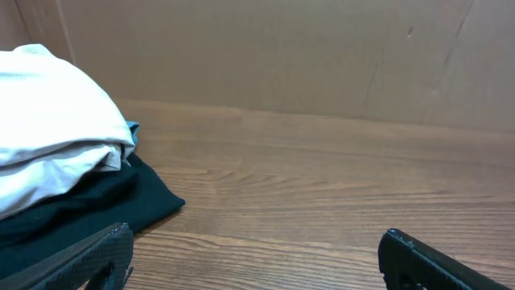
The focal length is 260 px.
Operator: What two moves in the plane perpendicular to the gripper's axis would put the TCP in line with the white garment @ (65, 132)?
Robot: Shift 17.9 centimetres left and 2.3 centimetres down.
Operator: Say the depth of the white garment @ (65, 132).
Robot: Around 24.1 centimetres.
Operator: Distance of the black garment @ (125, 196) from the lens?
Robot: About 29.1 centimetres from the camera.
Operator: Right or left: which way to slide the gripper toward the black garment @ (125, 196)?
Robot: left
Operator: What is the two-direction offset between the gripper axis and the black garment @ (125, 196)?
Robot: The gripper should go 14.8 centimetres left and 10.7 centimetres down.
